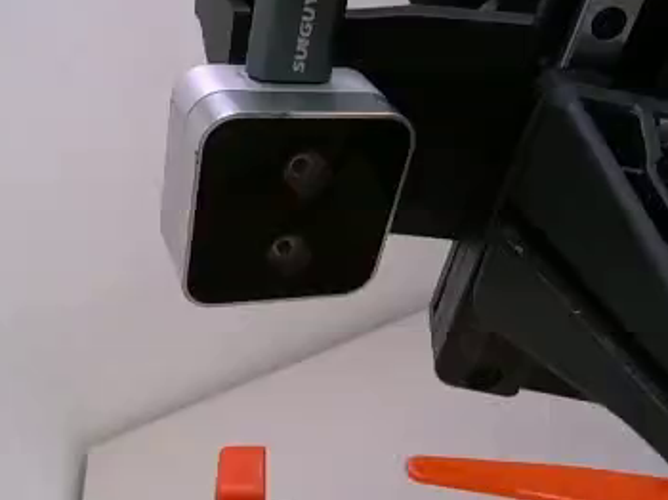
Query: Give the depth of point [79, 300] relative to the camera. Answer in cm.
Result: Looks like 92.8 cm.
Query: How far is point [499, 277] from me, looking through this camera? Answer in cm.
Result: Approximately 14.0 cm.
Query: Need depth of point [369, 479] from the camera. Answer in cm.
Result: Maybe 77.0 cm.
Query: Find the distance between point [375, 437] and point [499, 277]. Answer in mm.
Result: ~718 mm
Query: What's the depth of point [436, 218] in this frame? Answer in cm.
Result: I'd say 16.7 cm.
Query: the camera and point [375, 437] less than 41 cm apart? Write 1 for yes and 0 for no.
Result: 0
